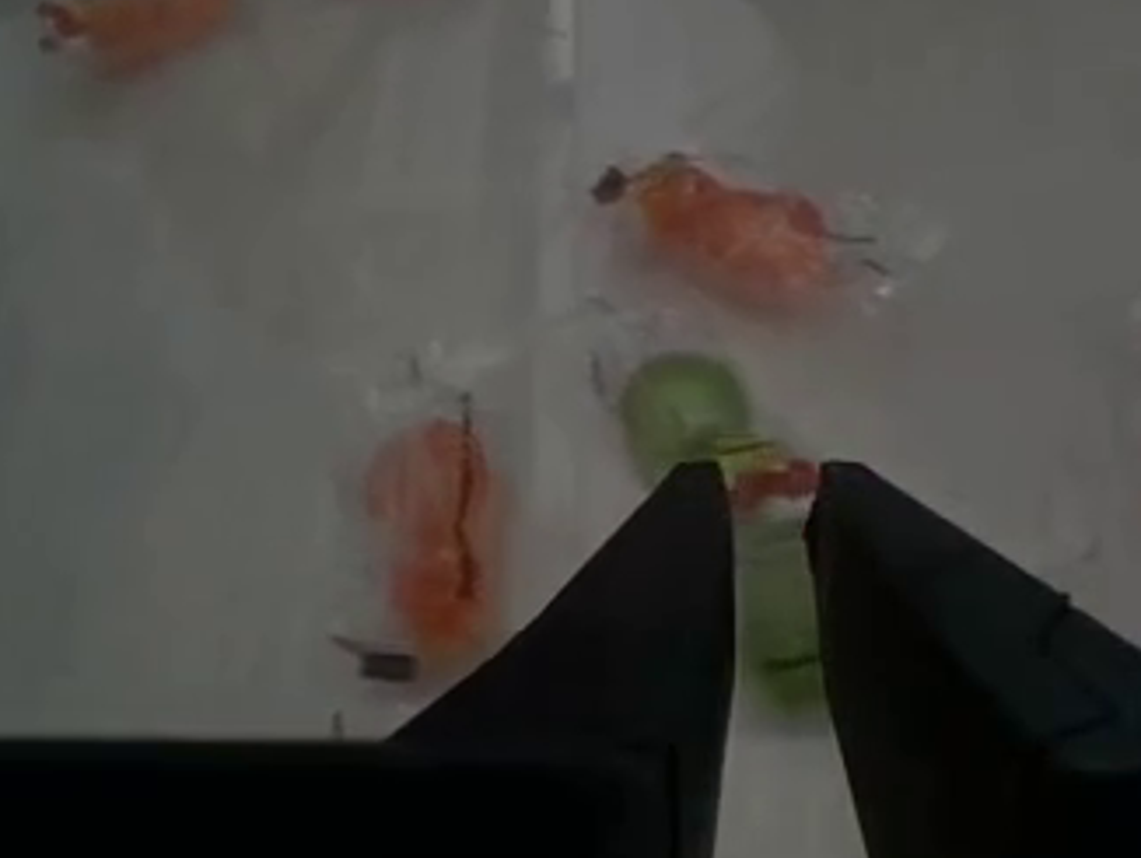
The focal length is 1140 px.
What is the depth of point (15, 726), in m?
0.201
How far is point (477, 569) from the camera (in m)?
0.200
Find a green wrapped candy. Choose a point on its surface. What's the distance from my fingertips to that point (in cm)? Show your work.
Where the fingertips would meet: at (782, 503), depth ~ 10.9 cm
Green wrapped candy: at (694, 421), depth ~ 21.9 cm
Forward = object depth - fingertip depth = 21.9 - 10.9 = 11.0 cm
Right of the fingertips ~ -0.6 cm
Down from the fingertips ~ 0.3 cm
Total distance = sqrt(forward**2 + right**2 + down**2) = sqrt(11.0**2 + (-0.6)**2 + 0.3**2) = 11.0 cm
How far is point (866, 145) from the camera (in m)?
0.269
